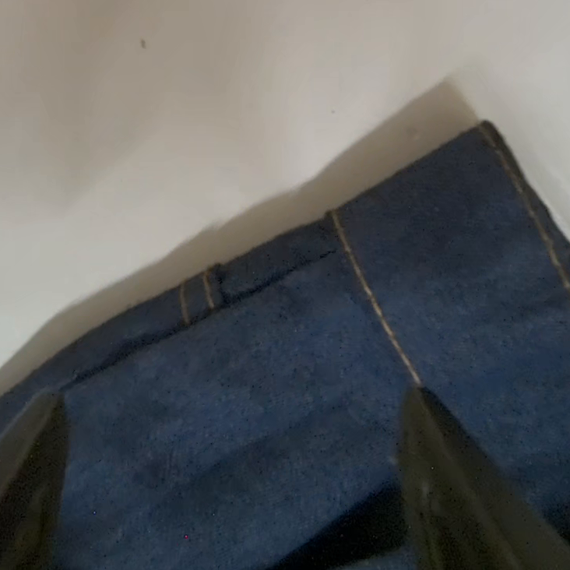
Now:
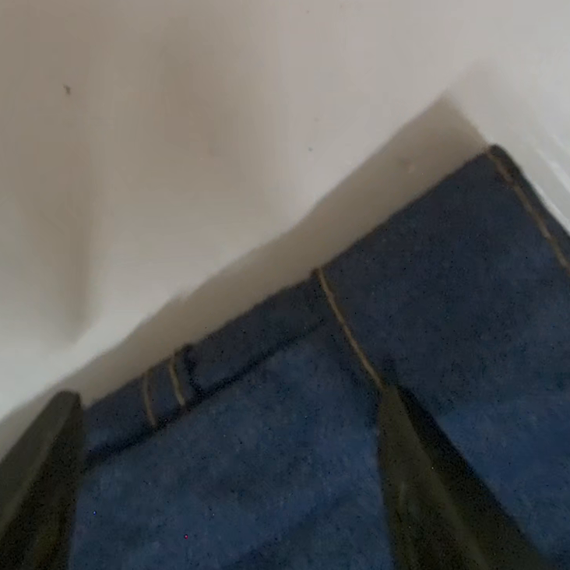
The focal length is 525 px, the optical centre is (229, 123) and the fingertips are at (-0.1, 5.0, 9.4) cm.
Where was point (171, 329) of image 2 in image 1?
[205, 250]
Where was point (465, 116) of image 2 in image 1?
[463, 97]
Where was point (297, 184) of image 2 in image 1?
[319, 139]
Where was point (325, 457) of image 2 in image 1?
[324, 368]
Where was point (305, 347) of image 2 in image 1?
[317, 269]
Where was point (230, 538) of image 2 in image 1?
[240, 426]
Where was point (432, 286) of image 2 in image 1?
[424, 225]
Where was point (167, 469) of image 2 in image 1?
[195, 358]
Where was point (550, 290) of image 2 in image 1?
[520, 235]
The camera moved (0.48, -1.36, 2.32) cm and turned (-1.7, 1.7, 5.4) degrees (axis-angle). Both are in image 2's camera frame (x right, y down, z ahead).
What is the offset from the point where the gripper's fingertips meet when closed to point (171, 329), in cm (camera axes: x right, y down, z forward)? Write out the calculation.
Same point in image 1: (205, 250)
Lens distortion: small
Without the rotation = (205, 250) rotated by (1.7, -1.7, -5.4) degrees = (201, 236)
Shift in y = 236 - 329 = -93 px
Pixels from centre = 236 - 123 = 113 px
Depth = (focal length · move down - pixels from centre · move ahead) / shift = (525 · (-1.36) - 113 · 2.32) / (-93) = (-714 - 262.16) / (-93) = -976.16 / (-93) = 10.5 cm
Right of the camera ≈ -1.2 cm
Down from the camera ≈ 3.9 cm
From the fingertips = (right, down, depth) - fingertips = (-1.2, 3.9, 10.5) - (-0.1, 5.0, 9.4) = (-1.1, -1.1, 1.1) cm
Would closing now pinch that exact spot? maybe
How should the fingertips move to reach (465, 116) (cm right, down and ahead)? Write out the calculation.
Same point in image 1: (463, 97)
Lens distortion: small
Without the rotation = (463, 97) rotated by (1.7, -1.7, -5.4) degrees = (441, 61)
Shift in y = 61 - 116 = -55 px
Pixels from centre = 61 - 123 = -62 px
Depth = (focal length · move down - pixels from centre · move ahead) / shift = (525 · (-1.36) - (-62) · 2.32) / (-55) = (-714 - (-143.84)) / (-55) = -570.16 / (-55) = 10.4 cm
Right of the camera = (x - centre x) · depth / focal length = (465 - 229) · 10.4 / 525 = 4.7 cm
Down from the camera = (y - centre y) · depth / focal length = (116 - 123) · 10.4 / 525 = -0.1 cm
From the fingertips = (right, down, depth) - fingertips = (4.7, -0.1, 10.4) - (-0.1, 5.0, 9.4) = (4.8, -5.1, 1.0) cm
Would closing now pinch that exact spot? no
